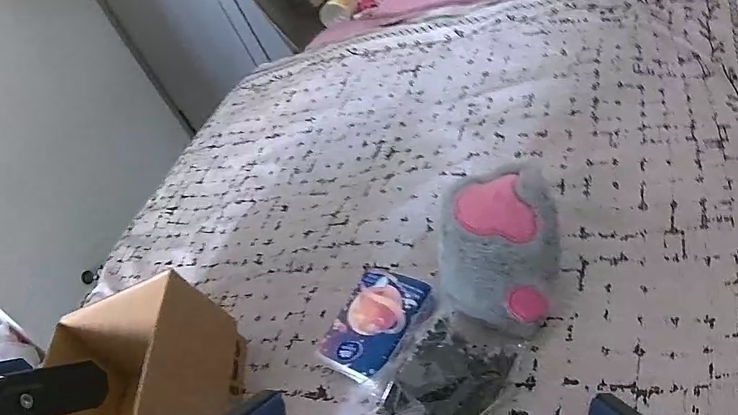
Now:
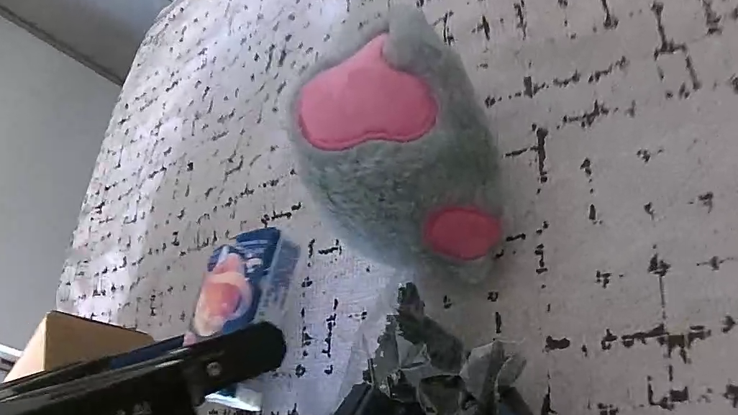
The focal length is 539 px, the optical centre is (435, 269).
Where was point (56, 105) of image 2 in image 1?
[110, 101]
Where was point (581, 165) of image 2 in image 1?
[605, 286]
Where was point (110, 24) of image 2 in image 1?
[185, 48]
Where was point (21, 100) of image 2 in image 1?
[82, 81]
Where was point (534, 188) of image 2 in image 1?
[573, 292]
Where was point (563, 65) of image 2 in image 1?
[606, 225]
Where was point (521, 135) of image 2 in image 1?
[572, 260]
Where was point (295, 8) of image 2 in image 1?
[407, 118]
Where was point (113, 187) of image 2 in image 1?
[190, 197]
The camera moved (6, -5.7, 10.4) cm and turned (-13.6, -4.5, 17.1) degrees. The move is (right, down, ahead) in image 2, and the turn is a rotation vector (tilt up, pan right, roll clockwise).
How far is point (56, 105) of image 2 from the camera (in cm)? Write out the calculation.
In image 1: (110, 101)
Lens distortion: too large to triangulate
Estimated depth ~ 128.4 cm
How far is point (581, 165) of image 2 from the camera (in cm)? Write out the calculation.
In image 1: (605, 286)
Lens distortion: small
Corrected for the turn = (605, 286) rotated by (13.6, 4.5, -17.1) degrees = (636, 96)
Shift in y = 96 - 165 = -69 px
Pixels from centre = 96 - 269 = -173 px
Depth = (focal length * move down - pixels from centre * move ahead) / shift = (539 * (-5.7) - (-173) * 10.4) / (-69) = (-3072.3 - (-1799.2)) / (-69) = -1273.1 / (-69) = 18.5 cm
